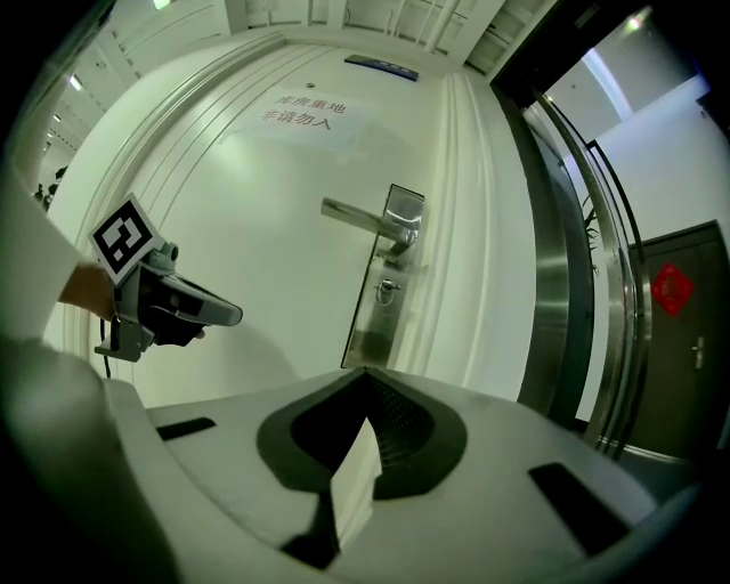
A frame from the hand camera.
What's the depth to the point at (x=366, y=378)?
Answer: about 0.099m
How far does the camera sit from the point at (x=242, y=178)?
Answer: about 0.256m
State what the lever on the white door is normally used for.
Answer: Opening the door.
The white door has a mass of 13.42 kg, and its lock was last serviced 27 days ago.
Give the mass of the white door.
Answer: 13.42 kg
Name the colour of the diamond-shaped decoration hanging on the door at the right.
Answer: The diamond-shaped decoration is red.
Depth of the spot at pixel (x=389, y=289) from the viewer?
Answer: about 0.266m
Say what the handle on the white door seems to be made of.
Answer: The handle seems to be made of shiny metal.
